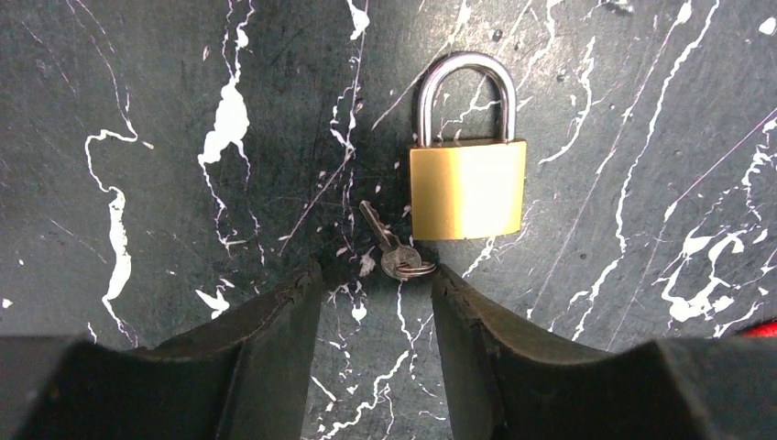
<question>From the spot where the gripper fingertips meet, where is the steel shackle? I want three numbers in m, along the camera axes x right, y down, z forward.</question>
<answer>(0.032, -0.066, -0.031)</answer>
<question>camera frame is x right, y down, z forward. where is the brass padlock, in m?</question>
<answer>(0.026, -0.016, 0.123)</answer>
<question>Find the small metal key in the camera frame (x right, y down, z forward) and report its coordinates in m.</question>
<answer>(0.008, 0.015, 0.149)</answer>
